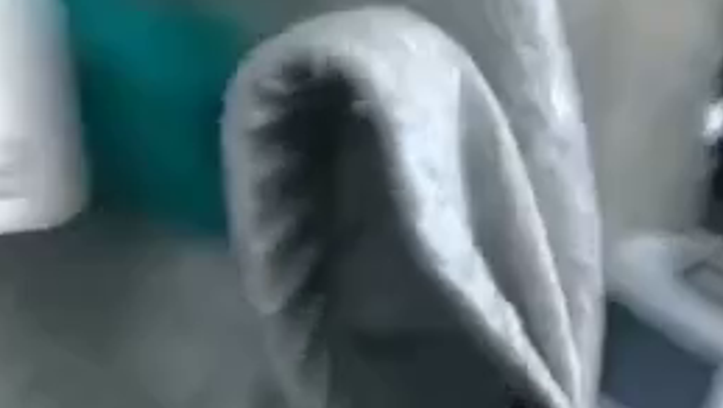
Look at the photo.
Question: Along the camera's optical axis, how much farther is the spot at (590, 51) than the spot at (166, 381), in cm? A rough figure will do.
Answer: 193 cm.

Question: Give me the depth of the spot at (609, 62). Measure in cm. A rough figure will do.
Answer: 215 cm.

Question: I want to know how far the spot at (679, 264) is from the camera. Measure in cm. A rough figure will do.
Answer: 116 cm.

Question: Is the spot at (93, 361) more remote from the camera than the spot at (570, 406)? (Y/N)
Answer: Y.

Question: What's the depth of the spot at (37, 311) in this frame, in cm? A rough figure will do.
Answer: 15 cm.

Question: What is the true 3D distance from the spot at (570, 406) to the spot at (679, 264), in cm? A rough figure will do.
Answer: 114 cm.

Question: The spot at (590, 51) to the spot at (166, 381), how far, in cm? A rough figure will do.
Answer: 204 cm.

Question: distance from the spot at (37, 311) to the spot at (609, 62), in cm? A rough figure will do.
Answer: 213 cm.

